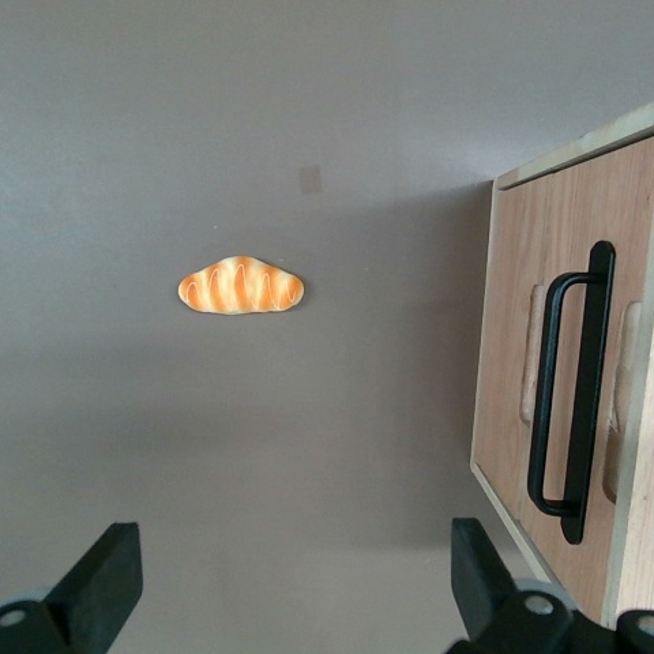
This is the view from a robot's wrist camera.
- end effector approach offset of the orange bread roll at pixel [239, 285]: 41 centimeters
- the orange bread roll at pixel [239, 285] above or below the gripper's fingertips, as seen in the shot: above
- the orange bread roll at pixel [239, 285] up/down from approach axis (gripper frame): up: 4 centimeters
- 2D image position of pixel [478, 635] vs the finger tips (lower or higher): lower
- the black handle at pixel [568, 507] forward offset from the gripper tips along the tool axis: 18 centimeters
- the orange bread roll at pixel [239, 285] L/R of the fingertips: left
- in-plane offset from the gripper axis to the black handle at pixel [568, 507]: right: 17 centimeters, down: 10 centimeters
